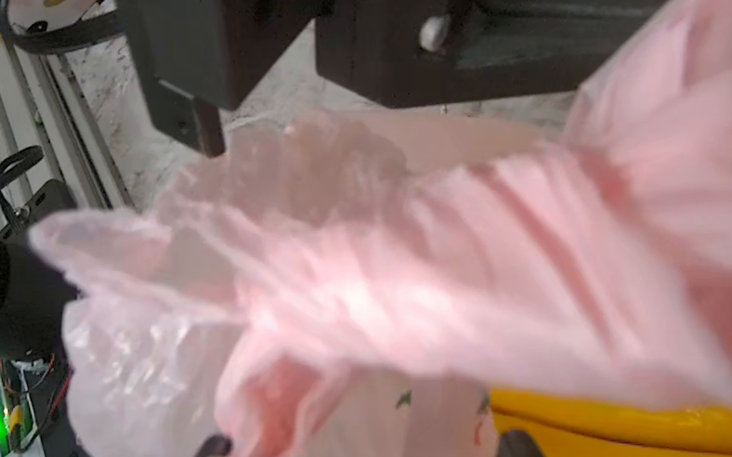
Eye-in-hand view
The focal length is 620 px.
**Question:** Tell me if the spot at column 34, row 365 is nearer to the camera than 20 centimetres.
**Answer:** no

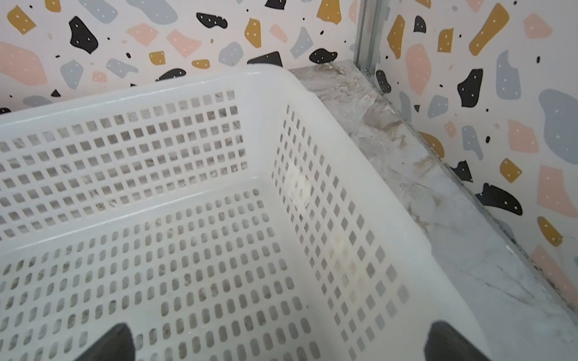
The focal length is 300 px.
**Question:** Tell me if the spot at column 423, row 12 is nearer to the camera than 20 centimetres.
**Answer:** no

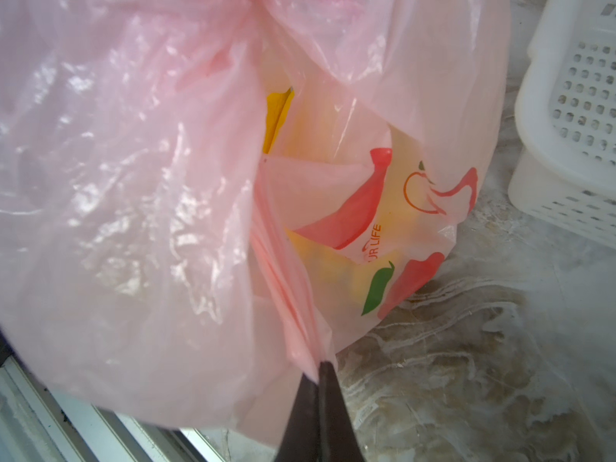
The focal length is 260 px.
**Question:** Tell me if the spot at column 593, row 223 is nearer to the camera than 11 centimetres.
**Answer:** no

